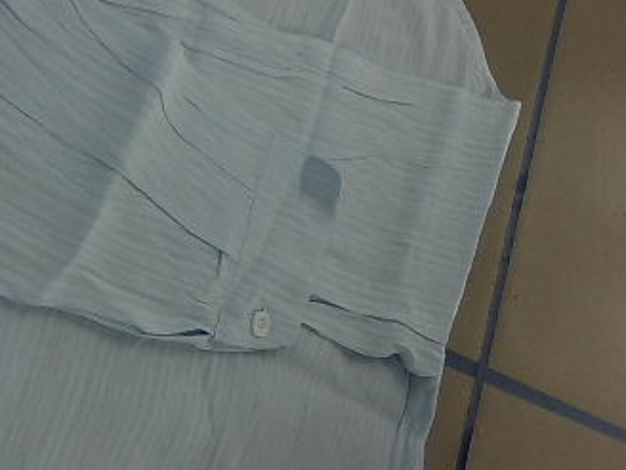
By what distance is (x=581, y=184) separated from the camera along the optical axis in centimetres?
68.8

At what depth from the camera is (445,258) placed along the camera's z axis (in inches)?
21.38

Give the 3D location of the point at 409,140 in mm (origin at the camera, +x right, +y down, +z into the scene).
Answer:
(56, -56, 527)

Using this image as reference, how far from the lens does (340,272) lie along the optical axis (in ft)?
1.59

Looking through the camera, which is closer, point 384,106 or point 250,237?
point 250,237

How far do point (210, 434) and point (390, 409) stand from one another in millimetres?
135

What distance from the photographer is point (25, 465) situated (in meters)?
0.35

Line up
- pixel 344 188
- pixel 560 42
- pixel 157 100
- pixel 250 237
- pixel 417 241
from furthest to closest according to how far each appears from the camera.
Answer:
pixel 560 42
pixel 417 241
pixel 344 188
pixel 250 237
pixel 157 100

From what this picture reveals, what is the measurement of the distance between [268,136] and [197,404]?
0.13 m

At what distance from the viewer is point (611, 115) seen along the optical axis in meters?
0.72

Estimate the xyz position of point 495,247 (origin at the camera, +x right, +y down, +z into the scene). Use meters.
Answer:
(0.120, 0.008, 0.606)

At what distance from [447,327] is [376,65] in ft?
0.53

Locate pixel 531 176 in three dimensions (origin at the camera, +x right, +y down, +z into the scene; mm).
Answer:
(151, -41, 635)

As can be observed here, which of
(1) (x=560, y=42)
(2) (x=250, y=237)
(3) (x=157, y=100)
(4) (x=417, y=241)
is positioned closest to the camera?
(3) (x=157, y=100)

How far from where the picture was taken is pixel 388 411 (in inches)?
20.66

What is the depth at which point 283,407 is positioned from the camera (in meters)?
0.46

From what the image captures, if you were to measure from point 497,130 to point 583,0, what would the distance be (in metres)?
0.17

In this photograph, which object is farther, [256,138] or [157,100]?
[256,138]

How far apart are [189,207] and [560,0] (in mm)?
375

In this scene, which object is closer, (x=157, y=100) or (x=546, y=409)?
(x=157, y=100)

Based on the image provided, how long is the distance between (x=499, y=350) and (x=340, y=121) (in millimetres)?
219

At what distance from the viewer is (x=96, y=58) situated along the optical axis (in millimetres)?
365

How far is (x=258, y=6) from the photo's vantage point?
0.44 meters
